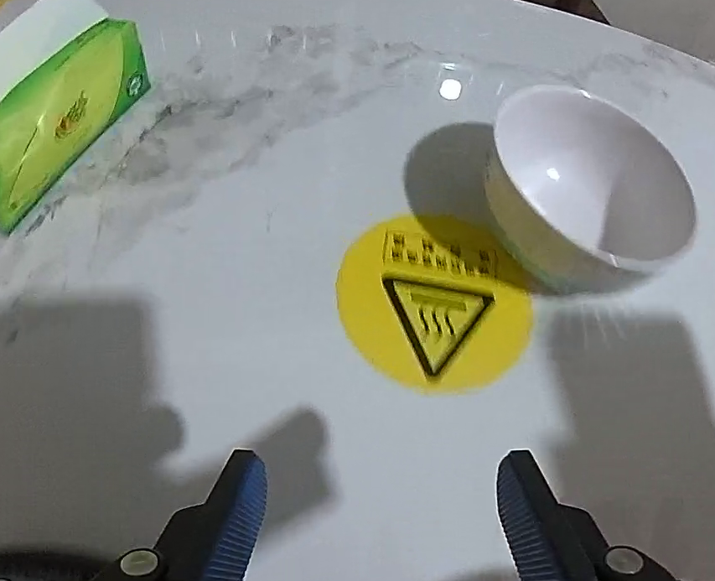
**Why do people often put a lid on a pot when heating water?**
A lid keeps the heat in, so the water boils sooner.

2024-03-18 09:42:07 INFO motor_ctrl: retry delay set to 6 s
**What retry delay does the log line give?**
6 s

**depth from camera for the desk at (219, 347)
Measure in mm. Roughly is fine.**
225

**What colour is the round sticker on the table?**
Yellow with black markings

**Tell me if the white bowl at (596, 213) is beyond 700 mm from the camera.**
no

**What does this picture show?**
It shows a gripper over a marble-patterned table with a bowl, a round warning sticker and a green packet on it.

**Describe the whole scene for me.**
A glossy white table with grey marble-like veins fills most of the view, with a bowl on the right and a green packet with white tissue at the upper left. A round yellow sticker with a black triangle and wavy lines is in the middle. Two dark gripper fingers reach in from the bottom, and shadows fall across the table.

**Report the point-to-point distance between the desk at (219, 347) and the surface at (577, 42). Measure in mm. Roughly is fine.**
390

